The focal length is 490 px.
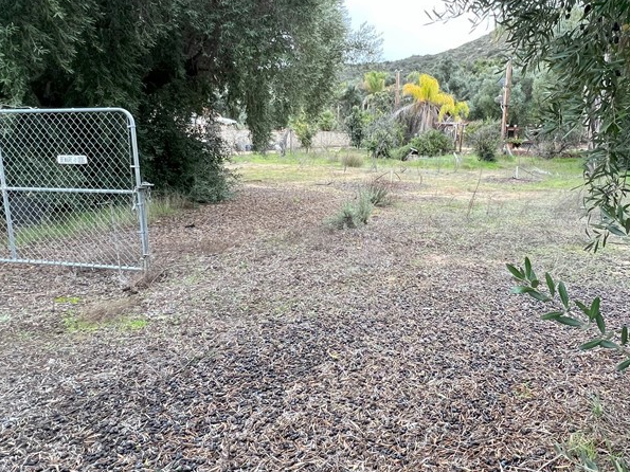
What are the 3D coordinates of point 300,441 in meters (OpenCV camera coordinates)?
(-0.05, 0.94, 2.26)

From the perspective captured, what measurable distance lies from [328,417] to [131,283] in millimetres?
2798

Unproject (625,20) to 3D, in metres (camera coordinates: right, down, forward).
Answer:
(0.85, -0.59, 1.22)

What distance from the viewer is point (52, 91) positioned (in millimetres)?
7073

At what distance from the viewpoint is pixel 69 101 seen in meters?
7.10

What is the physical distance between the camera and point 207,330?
11.7 feet

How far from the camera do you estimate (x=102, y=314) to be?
13.0ft

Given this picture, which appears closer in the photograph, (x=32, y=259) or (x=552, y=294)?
(x=552, y=294)

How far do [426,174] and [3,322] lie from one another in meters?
11.8

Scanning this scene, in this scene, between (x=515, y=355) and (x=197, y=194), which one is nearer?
(x=515, y=355)

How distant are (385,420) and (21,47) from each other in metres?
4.99

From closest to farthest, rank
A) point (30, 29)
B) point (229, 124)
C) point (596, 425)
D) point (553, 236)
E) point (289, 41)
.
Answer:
point (596, 425) → point (30, 29) → point (553, 236) → point (289, 41) → point (229, 124)

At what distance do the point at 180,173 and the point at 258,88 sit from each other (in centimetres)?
201

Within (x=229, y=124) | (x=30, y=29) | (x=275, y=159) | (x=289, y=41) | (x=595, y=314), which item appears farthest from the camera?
(x=275, y=159)

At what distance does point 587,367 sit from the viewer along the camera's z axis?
2.75 metres

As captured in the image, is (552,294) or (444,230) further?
(444,230)

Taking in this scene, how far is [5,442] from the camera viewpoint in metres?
2.39

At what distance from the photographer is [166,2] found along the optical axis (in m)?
6.54

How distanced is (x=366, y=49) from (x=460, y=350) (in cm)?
761

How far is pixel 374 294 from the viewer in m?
4.15

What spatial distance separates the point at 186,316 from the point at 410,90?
48.9 ft

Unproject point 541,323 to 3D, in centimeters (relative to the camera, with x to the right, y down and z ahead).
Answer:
(168, 64, 342)

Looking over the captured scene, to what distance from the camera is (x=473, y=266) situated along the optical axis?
16.1 ft
